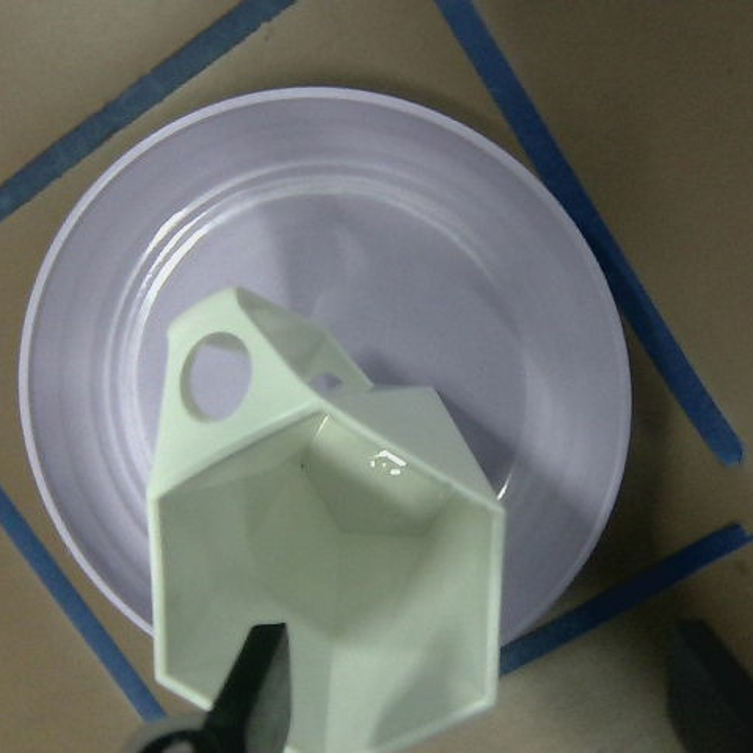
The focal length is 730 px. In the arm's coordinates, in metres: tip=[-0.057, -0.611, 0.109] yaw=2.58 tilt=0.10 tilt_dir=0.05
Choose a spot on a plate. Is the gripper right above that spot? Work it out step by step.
Plate: pixel (355, 207)
Going straight down, the gripper lands at: (484, 630)
Gap right in the picture: about -0.045 m
Gap up in the picture: about 0.101 m
Picture right, in the arm's axes = (cos(yaw), sin(yaw)) = (cos(2.58), sin(2.58)) = (-0.846, 0.533)
Picture up, in the arm's axes = (-sin(yaw), cos(yaw)) = (-0.533, -0.846)
Move = gap right * picture right + gap up * picture up = -0.045 * (-0.846, 0.533) + 0.101 * (-0.533, -0.846) = (-0.016, -0.109) m
Goal = tip + move = (-0.057, -0.611) + (-0.016, -0.109) = (-0.073, -0.720) m
Distance to move = sqrt((-0.016)^2 + (-0.109)^2) = 0.110 m
Lined up (within 0.02 m)? 0.110 >= 0.02, so no
